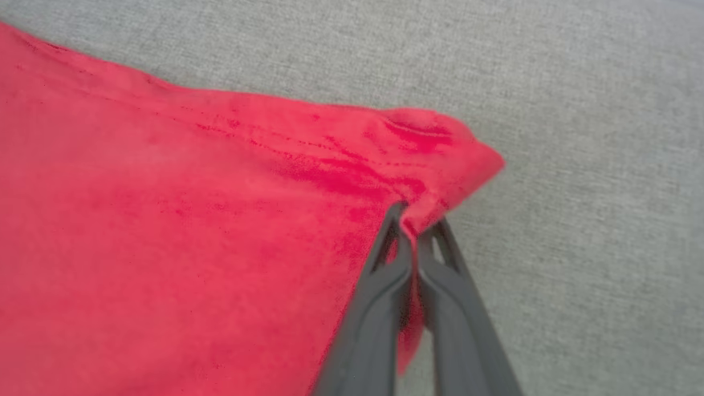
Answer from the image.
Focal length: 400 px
whats closer to the camera pixel (531, 308) or pixel (563, 0)
pixel (531, 308)
Camera-to-pixel (270, 151) range, in cm?
roughly 17.6 cm
I'd like the distance from the camera to pixel (200, 198). In cm, please.
roughly 17.1 cm
